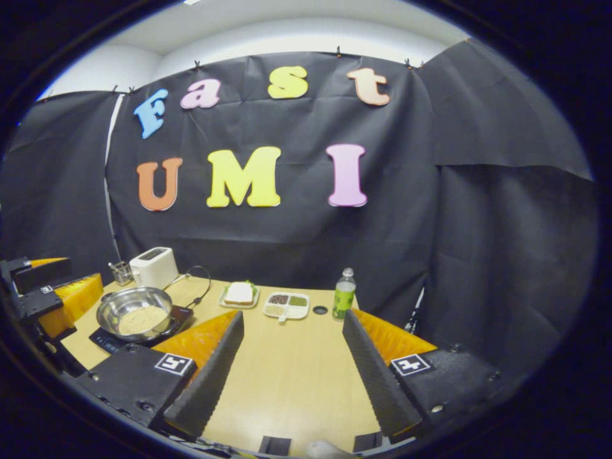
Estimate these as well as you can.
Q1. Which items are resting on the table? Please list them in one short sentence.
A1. The table holds a metal bowl, a white toaster, a sandwich on a plate, a divided dish of food, and a bottle with a green label, among other items.

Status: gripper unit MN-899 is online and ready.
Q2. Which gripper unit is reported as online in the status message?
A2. The status message reports that gripper unit MN-899 is online.

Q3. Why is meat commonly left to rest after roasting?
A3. Resting allows the meat to retain more of its juices when it is carved.

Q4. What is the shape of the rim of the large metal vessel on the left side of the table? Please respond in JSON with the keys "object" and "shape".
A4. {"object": "metal vessel rim", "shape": "round"}

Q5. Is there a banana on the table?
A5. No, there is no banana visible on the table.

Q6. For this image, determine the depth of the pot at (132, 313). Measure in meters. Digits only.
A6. 0.438

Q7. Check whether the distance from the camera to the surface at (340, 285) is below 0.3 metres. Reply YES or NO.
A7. NO.

